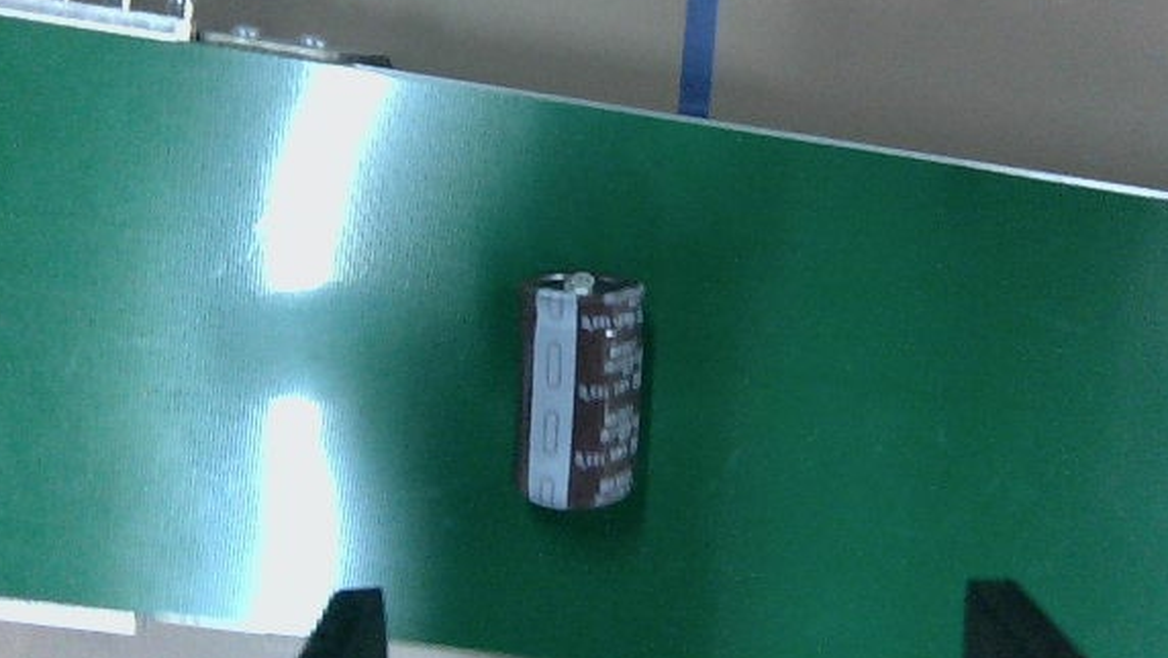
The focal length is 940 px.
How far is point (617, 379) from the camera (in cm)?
22.9
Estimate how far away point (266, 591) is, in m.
0.248
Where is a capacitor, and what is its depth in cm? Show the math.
Location: (580, 409)
Edges: (576, 510), (585, 273)
Span in the image = √((585 - 576)² + (510 - 273)²) = 237 px
True span ≈ 5.8 cm
Distance = focal length × true span / span in the image = 940 × 5.8 / 237 = 23.0 cm
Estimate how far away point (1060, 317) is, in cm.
24.5
